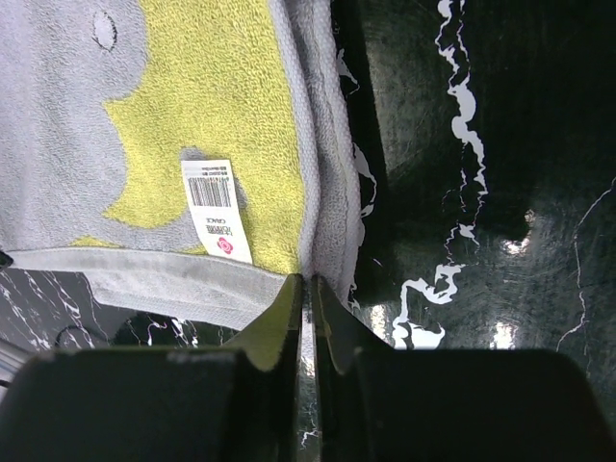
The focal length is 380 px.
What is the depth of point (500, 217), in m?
0.127
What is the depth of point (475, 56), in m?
0.107
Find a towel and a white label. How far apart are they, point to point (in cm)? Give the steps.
Towel: pixel (120, 90), depth ≈ 16.8 cm
White label: pixel (208, 178), depth ≈ 16.5 cm
Gap in the image plane ≈ 5.7 cm
Depth gap = 16.8 - 16.5 = 0.3 cm
Distance = √(gap in the image plane² + depth gap²) = √(5.7² + 0.3²) = 5.7 cm
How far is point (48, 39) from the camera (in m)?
0.174
